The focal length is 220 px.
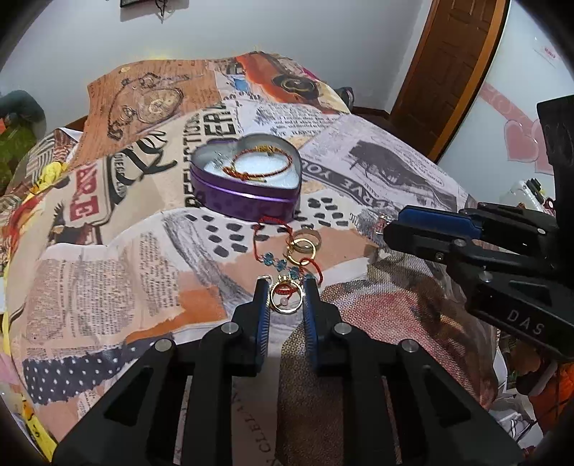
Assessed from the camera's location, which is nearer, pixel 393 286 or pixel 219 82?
pixel 393 286

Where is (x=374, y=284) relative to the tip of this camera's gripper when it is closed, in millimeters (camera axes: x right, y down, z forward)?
(57, 0, 2)

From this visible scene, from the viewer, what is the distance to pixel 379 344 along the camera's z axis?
7.1 cm

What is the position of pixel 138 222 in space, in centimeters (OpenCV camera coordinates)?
(-12.8, -0.7, 15.8)

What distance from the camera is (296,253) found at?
153mm

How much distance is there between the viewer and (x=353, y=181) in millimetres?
229

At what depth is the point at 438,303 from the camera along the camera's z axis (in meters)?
0.111

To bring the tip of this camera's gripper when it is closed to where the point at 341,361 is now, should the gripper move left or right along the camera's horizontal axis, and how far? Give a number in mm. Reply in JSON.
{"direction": "right", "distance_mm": 19}

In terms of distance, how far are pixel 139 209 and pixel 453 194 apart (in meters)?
0.389

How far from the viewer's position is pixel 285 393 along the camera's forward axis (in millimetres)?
84

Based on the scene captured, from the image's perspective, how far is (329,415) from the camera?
0.076m

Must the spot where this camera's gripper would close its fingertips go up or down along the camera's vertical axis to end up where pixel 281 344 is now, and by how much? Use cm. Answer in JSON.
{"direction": "down", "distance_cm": 2.5}

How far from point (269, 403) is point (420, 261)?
5.30 inches

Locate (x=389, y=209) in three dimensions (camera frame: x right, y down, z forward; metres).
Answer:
(0.100, -0.022, 0.201)

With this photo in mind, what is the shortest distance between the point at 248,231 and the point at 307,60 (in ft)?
5.580

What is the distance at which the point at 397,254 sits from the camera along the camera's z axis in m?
0.151

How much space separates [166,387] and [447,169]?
1.382 m

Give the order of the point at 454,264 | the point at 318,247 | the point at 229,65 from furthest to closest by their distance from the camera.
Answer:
the point at 229,65 → the point at 318,247 → the point at 454,264

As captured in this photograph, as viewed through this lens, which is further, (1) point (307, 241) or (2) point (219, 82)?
(2) point (219, 82)

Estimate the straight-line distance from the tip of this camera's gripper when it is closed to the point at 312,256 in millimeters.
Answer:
32

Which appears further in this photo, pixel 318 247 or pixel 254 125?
pixel 254 125

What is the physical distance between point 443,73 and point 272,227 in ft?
6.982

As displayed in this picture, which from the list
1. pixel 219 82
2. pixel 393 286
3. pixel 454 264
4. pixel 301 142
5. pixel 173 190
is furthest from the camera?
pixel 219 82

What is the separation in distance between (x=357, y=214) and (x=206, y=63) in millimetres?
808

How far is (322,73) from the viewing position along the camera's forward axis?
4.626 feet

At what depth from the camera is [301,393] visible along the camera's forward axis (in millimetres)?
84

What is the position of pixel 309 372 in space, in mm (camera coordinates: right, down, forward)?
(11, 70, 92)
